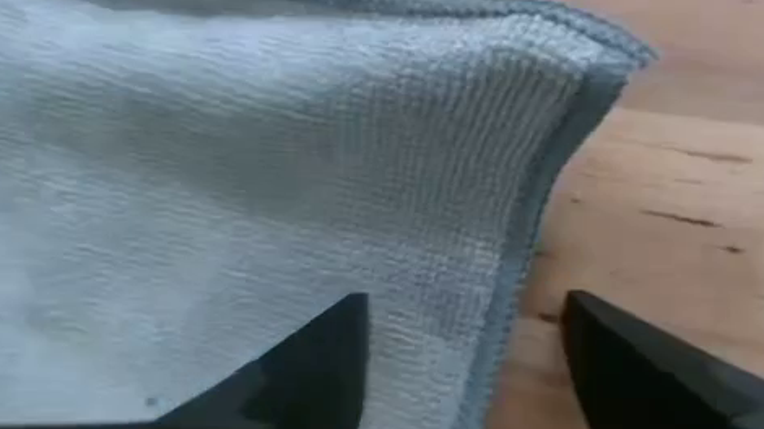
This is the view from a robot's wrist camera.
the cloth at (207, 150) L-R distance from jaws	6.1 cm to the left
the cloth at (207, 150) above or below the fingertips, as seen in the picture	above
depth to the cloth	12.2 cm
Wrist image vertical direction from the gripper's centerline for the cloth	up
